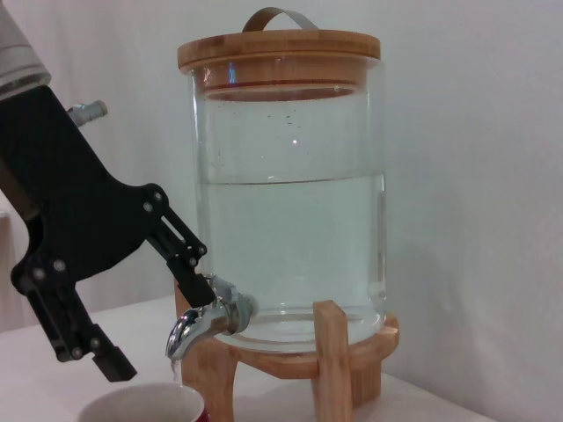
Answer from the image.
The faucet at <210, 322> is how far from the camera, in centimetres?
38.2 centimetres
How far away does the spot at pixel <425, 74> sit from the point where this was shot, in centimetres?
50.7 centimetres
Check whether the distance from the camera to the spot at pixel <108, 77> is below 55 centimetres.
no
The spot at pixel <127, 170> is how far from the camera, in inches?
41.8 inches
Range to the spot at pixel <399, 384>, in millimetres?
582 millimetres
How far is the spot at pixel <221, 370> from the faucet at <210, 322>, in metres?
0.116 metres
